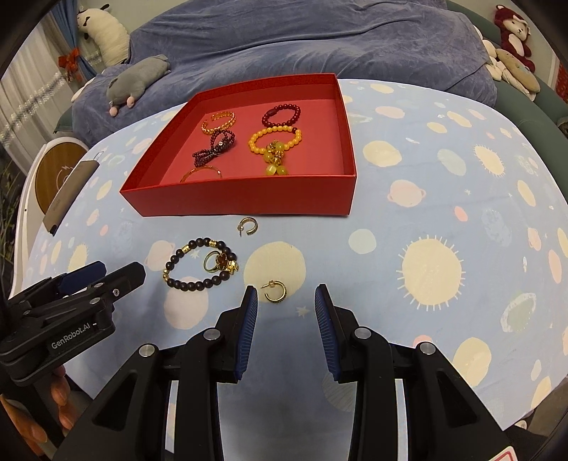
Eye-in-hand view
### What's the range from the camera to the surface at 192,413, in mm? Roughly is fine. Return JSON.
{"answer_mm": 42}

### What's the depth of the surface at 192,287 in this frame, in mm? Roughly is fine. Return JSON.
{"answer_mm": 177}

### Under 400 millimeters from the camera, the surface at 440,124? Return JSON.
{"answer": true}

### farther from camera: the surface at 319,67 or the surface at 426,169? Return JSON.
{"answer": "surface at 319,67"}

